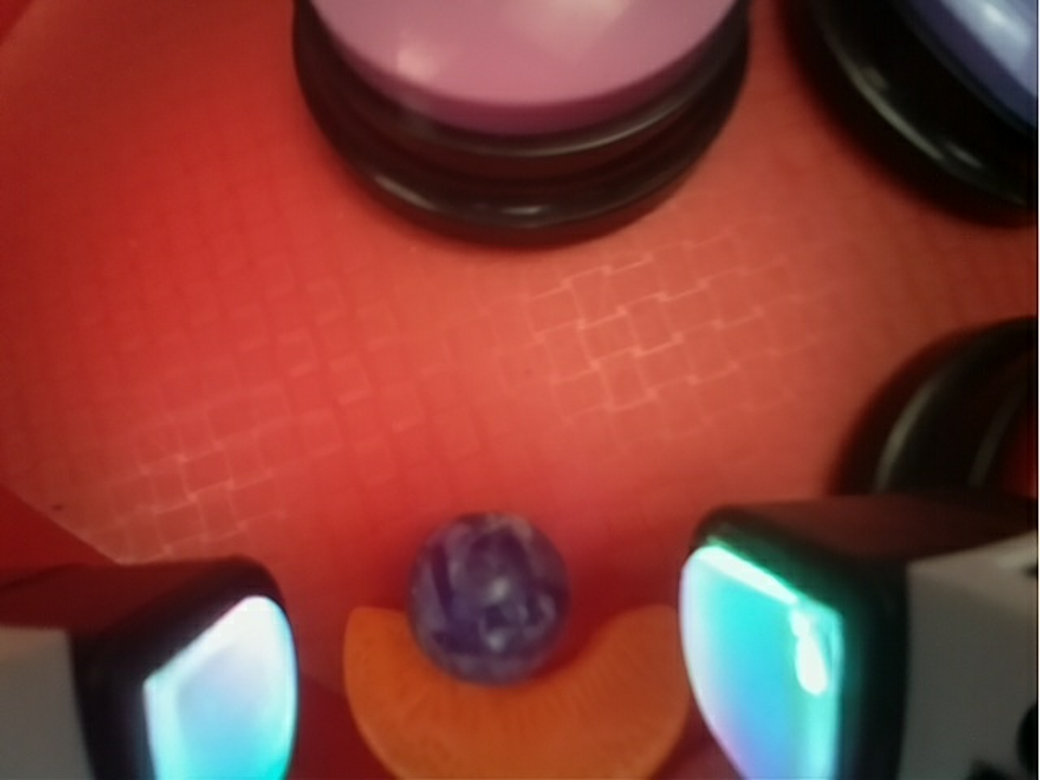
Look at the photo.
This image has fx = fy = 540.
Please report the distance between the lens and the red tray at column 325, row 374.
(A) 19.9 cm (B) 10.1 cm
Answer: B
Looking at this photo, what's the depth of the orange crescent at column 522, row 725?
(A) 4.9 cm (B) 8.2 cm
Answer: B
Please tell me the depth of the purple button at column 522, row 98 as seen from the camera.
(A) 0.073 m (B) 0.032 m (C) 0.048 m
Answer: A
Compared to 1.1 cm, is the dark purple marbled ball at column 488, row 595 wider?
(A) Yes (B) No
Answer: A
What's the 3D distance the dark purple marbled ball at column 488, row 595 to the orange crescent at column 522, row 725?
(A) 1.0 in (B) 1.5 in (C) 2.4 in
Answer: A
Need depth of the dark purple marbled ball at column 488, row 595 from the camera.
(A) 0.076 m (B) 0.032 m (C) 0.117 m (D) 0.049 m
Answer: A
